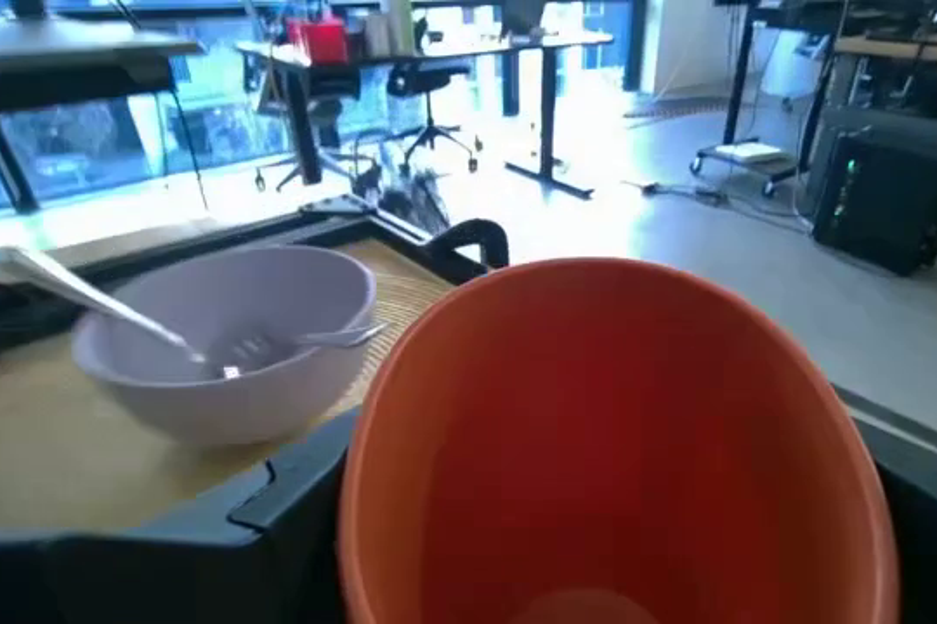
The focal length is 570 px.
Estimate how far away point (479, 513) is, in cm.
12.6
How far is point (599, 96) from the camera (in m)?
4.730
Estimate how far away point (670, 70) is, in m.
4.954
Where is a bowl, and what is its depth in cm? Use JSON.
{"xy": [611, 474], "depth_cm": 13.3}
